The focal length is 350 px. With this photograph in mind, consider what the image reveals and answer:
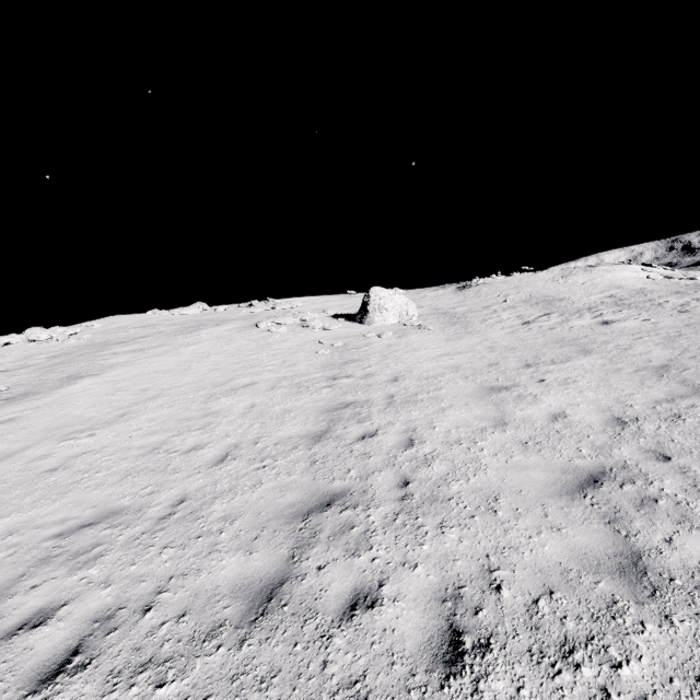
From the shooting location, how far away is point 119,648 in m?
3.83

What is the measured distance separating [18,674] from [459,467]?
620 cm

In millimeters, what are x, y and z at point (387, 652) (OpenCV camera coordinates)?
(360, 2889, 3344)

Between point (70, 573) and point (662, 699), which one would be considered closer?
point (662, 699)

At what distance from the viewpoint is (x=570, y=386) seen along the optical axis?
8953 mm

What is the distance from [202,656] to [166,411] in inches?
332

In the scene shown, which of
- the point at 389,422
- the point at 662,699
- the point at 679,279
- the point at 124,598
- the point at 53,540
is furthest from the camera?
the point at 679,279

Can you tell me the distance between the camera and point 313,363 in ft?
46.2

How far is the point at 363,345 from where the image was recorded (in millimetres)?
16078

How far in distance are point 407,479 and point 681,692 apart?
3.78m

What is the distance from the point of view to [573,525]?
452cm

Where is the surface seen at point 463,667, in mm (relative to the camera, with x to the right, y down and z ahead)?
(1006, 2823, 3109)

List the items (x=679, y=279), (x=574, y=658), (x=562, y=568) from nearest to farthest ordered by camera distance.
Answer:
(x=574, y=658), (x=562, y=568), (x=679, y=279)

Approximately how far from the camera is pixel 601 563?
391 cm

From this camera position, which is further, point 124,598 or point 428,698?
point 124,598

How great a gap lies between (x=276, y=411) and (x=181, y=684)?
22.2ft

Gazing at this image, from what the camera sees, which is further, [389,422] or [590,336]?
[590,336]

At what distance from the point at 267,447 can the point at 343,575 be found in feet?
13.7

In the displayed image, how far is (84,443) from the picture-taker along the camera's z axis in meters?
9.37

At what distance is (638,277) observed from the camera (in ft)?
86.1

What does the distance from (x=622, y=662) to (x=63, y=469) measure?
1041 cm

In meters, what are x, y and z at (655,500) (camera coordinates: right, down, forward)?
(4.11, 2.02, 4.71)

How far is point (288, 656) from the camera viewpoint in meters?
3.46
